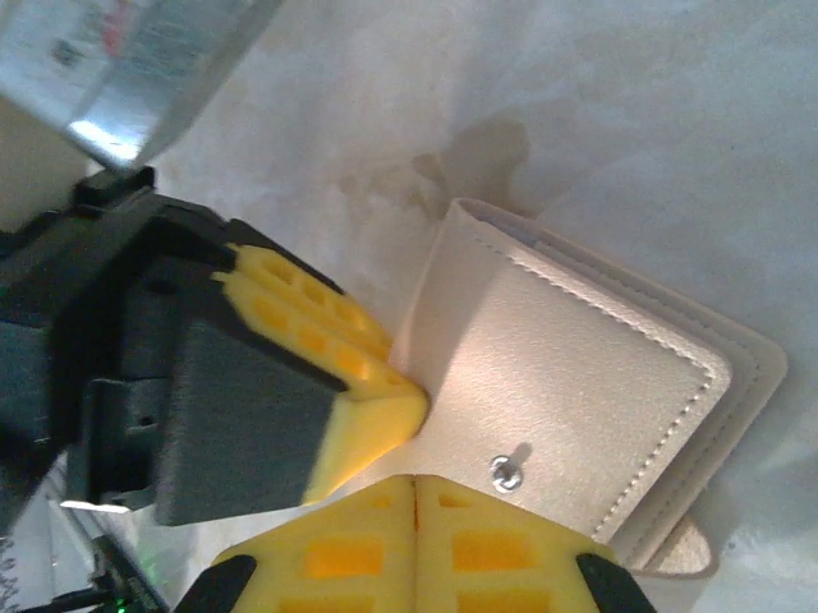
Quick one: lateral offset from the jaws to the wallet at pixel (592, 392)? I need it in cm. Roughly 3.8 cm right for the wallet at pixel (592, 392).
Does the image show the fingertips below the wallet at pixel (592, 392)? Yes.
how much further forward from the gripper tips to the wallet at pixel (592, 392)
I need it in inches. That'd be 0.7 in.
